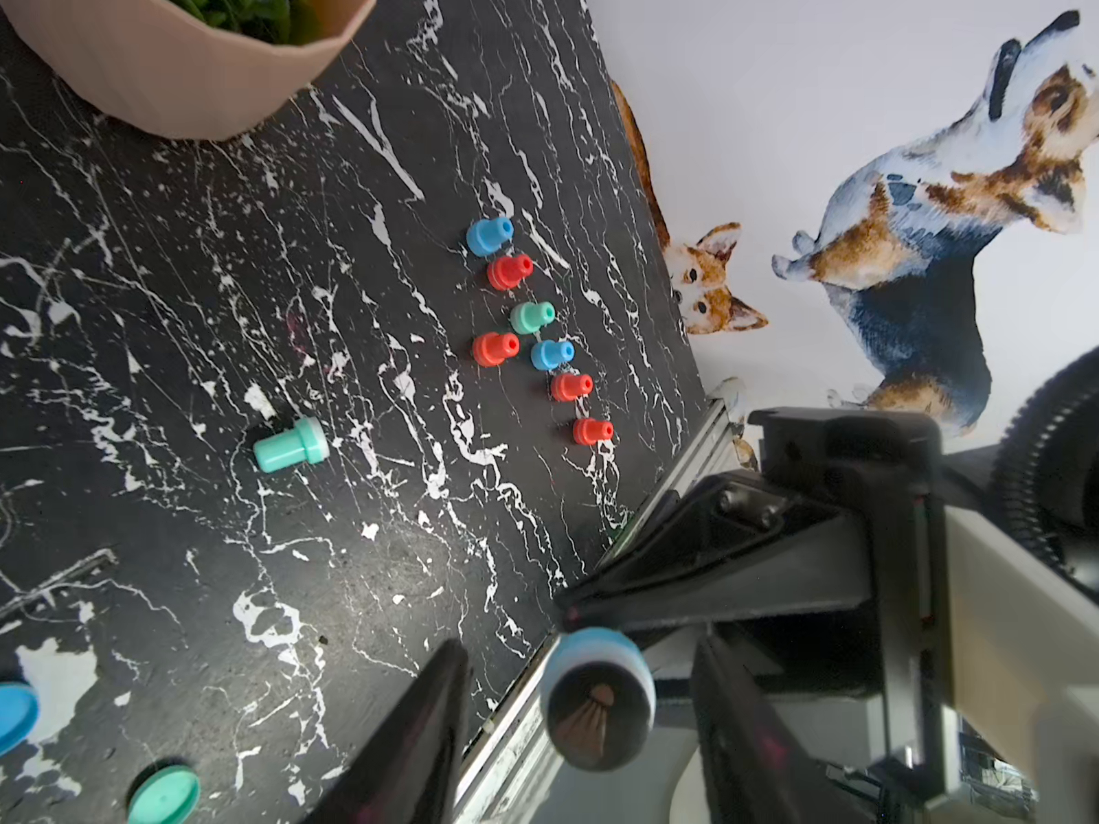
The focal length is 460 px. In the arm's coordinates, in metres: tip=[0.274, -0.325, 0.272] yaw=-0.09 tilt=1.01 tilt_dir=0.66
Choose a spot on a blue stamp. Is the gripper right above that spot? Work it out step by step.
Blue stamp: at (598, 701)
Where the gripper would land: (240, 546)
Error right in the image ≈ 0.014 m
Error up in the image ≈ -0.014 m
Image right, in the arm's axes = (cos(yaw), sin(yaw)) = (cos(-0.09), sin(-0.09)) = (0.996, -0.090)
Image up, in the arm's axes = (-sin(yaw), cos(yaw)) = (0.090, 0.996)
Move = error right × image right + error up × image up = 0.014 × (0.996, -0.090) + (-0.014) × (0.090, 0.996) = (0.013, -0.015) m
Target = tip + move = (0.274, -0.325) + (0.013, -0.015) = (0.287, -0.340) m
Length of the move = √(0.013² + (-0.015)²) = 0.01985 m
Lined up (within 0.02 m)? 0.01985 < 0.02, so yes
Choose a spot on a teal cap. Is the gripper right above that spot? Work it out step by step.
Teal cap: at (161, 794)
Where the gripper would land: (240, 546)
Error right in the image ≈ -0.023 m
Error up in the image ≈ -0.109 m
Image right, in the arm's axes = (cos(yaw), sin(yaw)) = (cos(-0.09), sin(-0.09)) = (0.996, -0.090)
Image up, in the arm's axes = (-sin(yaw), cos(yaw)) = (0.090, 0.996)
Move = error right × image right + error up × image up = -0.023 × (0.996, -0.090) + (-0.109) × (0.090, 0.996) = (-0.033, -0.106) m
Target = tip + move = (0.274, -0.325) + (-0.033, -0.106) = (0.241, -0.431) m
Length of the move = √((-0.033)² + (-0.106)²) = 0.111 m
Lined up (within 0.02 m)? 0.111 ≥ 0.02, so no
